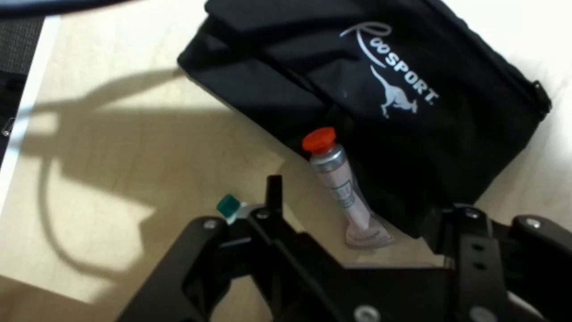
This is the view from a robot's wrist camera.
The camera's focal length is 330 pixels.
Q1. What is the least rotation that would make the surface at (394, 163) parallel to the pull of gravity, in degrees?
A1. 69°.

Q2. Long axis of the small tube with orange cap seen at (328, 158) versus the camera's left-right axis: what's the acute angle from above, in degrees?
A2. 60°.

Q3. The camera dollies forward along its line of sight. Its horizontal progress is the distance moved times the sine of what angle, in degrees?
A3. 11°.

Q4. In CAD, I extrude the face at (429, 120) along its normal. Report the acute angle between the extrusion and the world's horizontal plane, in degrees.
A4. 84°.

